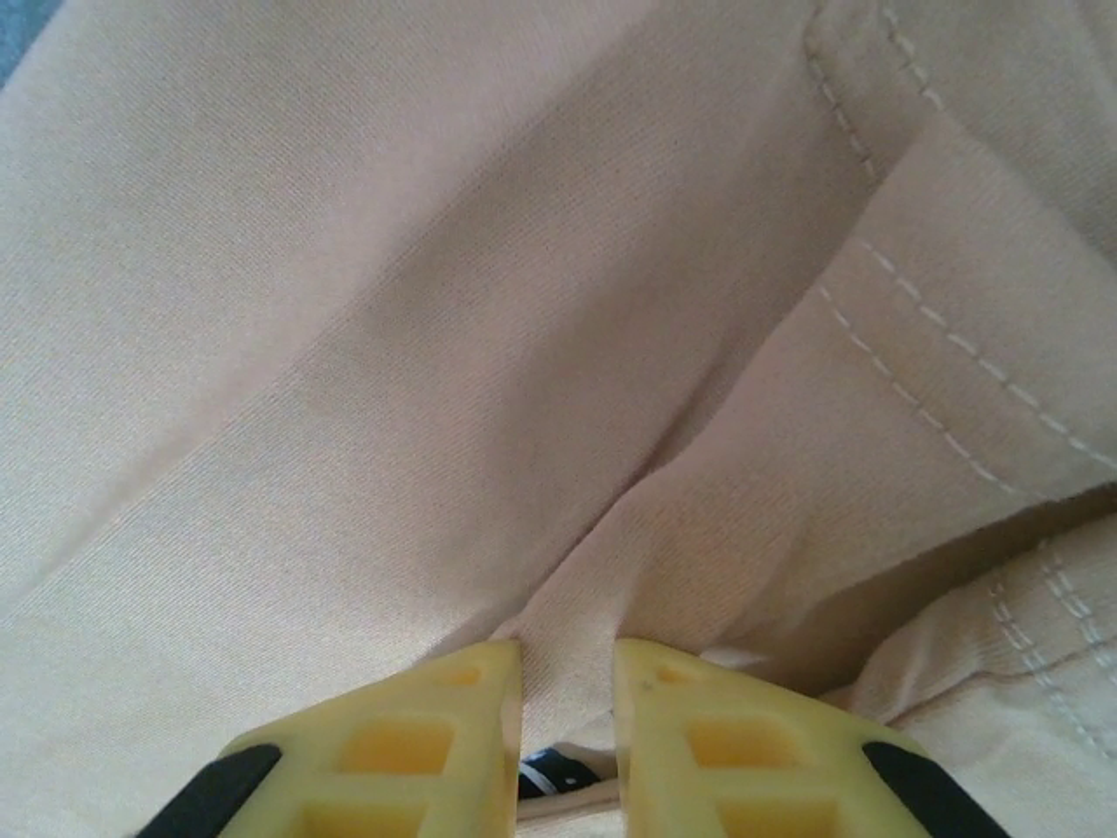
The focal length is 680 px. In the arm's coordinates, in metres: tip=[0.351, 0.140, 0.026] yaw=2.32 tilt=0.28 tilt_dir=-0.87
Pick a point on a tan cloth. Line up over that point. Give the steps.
Tan cloth: at (431, 327)
Spot straight below the gripper: (574, 654)
Offset right in the picture ~ -0.020 m
Offset up in the picture ~ 0.045 m
Picture right, in the arm's axes = (cos(yaw), sin(yaw)) = (cos(2.32), sin(2.32)) = (-0.681, 0.732)
Picture up, in the arm's axes = (-sin(yaw), cos(yaw)) = (-0.732, -0.681)
Move = offset right * picture right + offset up * picture up = -0.020 * (-0.681, 0.732) + 0.045 * (-0.732, -0.681) = (-0.019, -0.045) m
Goal = tip + move = (0.351, 0.140) + (-0.019, -0.045) = (0.332, 0.095) m
Distance to move = sqrt((-0.019)**2 + (-0.045)**2) = 0.049 m
Lined up before moving (within 0.02 m)? 0.049 >= 0.02, so no
